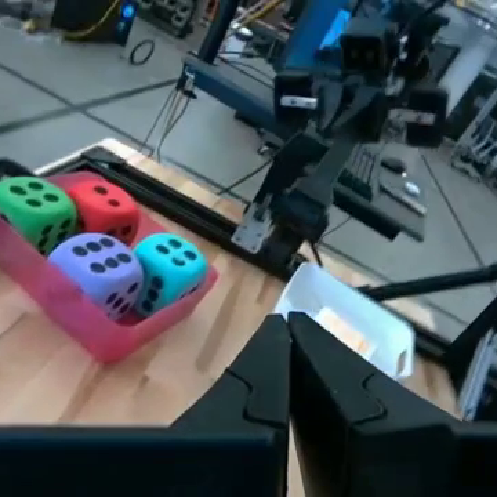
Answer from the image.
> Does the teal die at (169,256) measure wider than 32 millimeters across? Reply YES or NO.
YES
